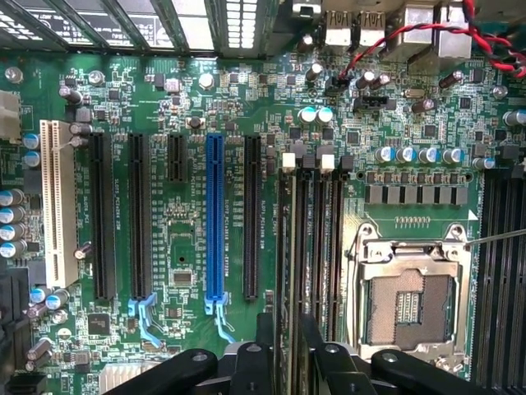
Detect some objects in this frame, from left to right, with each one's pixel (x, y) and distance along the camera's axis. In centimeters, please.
1. cylindrical capacitor: [29, 141]; 16.8 cm
2. cylindrical capacitor: [44, 345]; 18.2 cm
3. cylindrical capacitor: [54, 301]; 17.6 cm
4. white PCI slot: [59, 211]; 16.5 cm
5. cylindrical capacitor: [74, 97]; 16.9 cm
6. black PCIe slot: [101, 179]; 17.4 cm
7. black PCIe slot: [140, 209]; 17.9 cm
8. black RAM slot: [252, 161]; 17.5 cm
9. cylindrical capacitor: [316, 69]; 17.2 cm
10. cylindrical capacitor: [382, 80]; 17.4 cm
11. cylindrical capacitor: [422, 106]; 17.9 cm
12. cylindrical capacitor: [426, 155]; 18.4 cm
13. cylindrical capacitor: [451, 156]; 18.4 cm
14. cylindrical capacitor: [456, 76]; 17.7 cm
15. cylindrical capacitor: [479, 164]; 19.1 cm
16. cylindrical capacitor: [514, 118]; 18.7 cm

